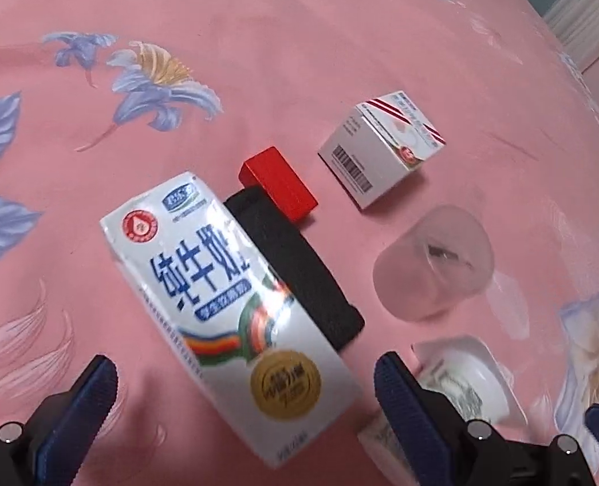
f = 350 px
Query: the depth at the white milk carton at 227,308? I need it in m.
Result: 0.127
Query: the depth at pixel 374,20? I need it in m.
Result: 0.304
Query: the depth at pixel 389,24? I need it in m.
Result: 0.311
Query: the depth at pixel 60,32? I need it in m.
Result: 0.174
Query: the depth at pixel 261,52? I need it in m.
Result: 0.227
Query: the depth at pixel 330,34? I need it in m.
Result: 0.267
